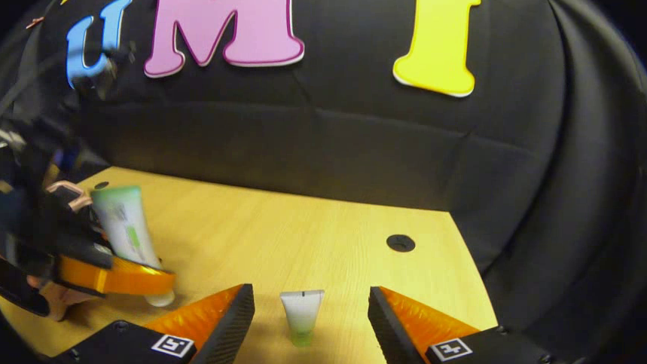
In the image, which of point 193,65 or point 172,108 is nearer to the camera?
point 193,65

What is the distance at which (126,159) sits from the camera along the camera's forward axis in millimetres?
549

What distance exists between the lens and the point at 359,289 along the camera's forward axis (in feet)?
1.03

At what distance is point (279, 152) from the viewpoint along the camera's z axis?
49.4cm

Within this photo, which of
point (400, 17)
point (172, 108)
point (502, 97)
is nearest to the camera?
point (400, 17)

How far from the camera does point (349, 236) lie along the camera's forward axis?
0.44 meters

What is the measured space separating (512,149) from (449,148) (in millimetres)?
185

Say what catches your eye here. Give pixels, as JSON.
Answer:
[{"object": "small green tube", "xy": [300, 315]}]

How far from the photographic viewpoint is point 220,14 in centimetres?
32.1

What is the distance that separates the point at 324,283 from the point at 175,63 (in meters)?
0.55

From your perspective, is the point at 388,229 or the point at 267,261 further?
the point at 388,229

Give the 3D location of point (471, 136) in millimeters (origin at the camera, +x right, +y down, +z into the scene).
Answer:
(312, -108, 429)

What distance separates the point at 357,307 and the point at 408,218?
28.6cm

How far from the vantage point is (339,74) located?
38.9 cm

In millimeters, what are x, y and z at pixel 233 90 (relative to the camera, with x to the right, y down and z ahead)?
(-173, -202, 413)

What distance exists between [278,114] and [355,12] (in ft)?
0.88

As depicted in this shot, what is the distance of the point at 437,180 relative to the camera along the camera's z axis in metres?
0.49

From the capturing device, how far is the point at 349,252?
39.2cm
